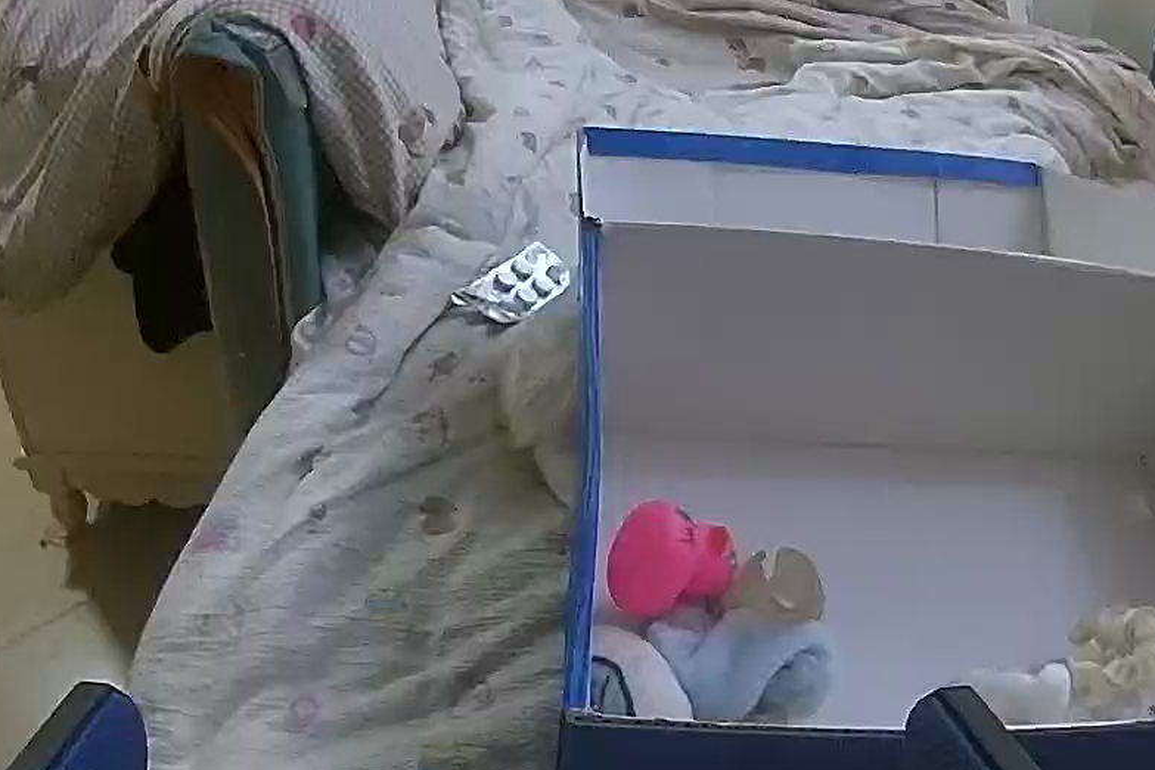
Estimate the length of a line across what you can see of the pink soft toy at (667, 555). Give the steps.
Real span ≈ 4.0 cm
Endpoints: (649, 502), (683, 602)
Span in pixels = √((683 − 649)² + (602 − 502)²) = 106 px
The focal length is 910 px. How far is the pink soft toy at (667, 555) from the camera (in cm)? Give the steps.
Distance = focal length × real span / span in pixels = 910 × 4.0 / 106 = 34.3 cm
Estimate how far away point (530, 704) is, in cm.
35.6
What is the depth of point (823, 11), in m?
1.354
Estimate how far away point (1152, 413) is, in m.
0.415
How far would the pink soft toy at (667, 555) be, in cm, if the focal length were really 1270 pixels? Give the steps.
Distance = focal length × real span / span in pixels = 1270 × 4.0 / 106 = 47.9 cm
